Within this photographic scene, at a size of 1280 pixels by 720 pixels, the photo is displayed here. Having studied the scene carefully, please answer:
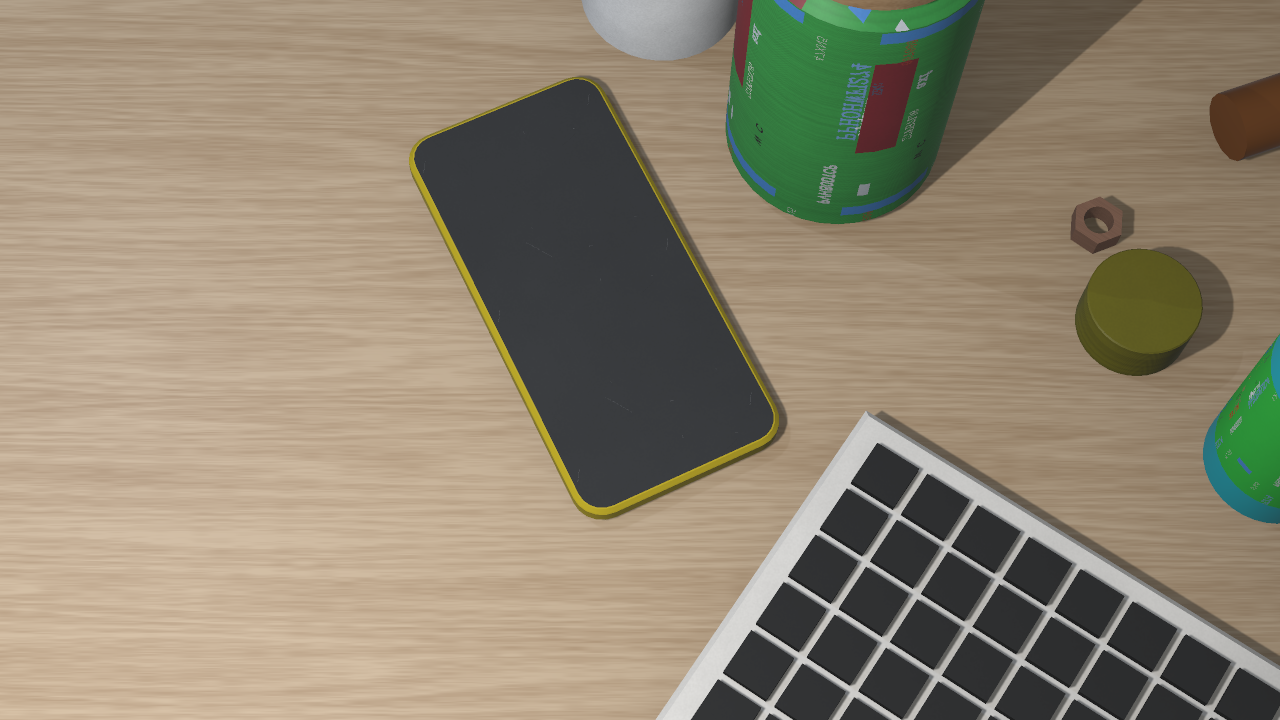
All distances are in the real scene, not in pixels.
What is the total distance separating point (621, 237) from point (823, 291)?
0.07m

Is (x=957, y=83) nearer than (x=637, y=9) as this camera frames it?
Yes

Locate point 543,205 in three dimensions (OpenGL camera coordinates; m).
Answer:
(-0.033, 0.054, -0.703)

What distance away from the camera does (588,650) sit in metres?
0.65

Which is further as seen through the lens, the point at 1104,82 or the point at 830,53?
the point at 1104,82

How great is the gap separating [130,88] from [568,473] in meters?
0.22

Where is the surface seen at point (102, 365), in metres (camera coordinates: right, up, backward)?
(-0.182, -0.002, -0.686)

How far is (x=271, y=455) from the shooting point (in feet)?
2.21

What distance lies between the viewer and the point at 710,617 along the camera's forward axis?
65.5 centimetres

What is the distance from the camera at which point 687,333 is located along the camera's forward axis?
0.69 metres

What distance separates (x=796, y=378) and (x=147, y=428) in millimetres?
219

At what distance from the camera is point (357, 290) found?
698 millimetres

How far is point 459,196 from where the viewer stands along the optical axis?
0.70 meters

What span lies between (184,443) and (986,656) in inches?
10.69

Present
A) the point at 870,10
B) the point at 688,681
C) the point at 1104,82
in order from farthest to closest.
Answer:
1. the point at 1104,82
2. the point at 688,681
3. the point at 870,10

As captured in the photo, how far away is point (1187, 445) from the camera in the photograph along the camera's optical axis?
26.79 inches

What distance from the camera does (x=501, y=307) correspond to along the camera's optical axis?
2.256ft
